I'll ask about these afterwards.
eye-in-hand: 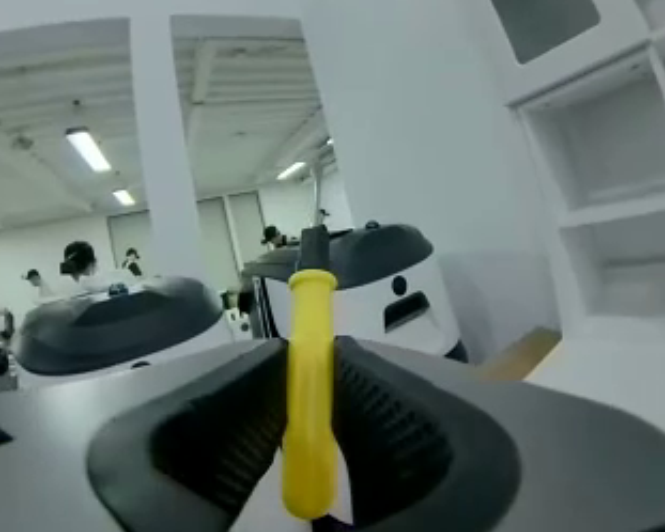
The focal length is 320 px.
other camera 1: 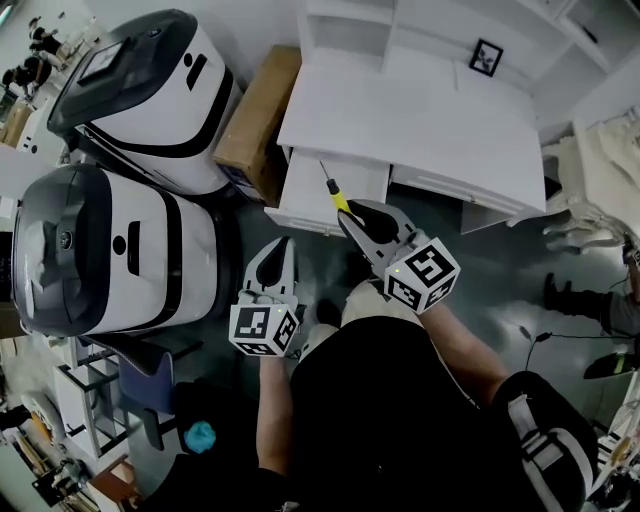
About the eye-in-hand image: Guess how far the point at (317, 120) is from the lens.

3598 millimetres.

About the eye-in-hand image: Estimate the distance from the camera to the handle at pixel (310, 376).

94 millimetres.

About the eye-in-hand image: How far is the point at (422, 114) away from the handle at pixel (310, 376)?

1254 millimetres.

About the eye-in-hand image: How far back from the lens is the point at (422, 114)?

1134 millimetres.

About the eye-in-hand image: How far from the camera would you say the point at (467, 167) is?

1049 millimetres.

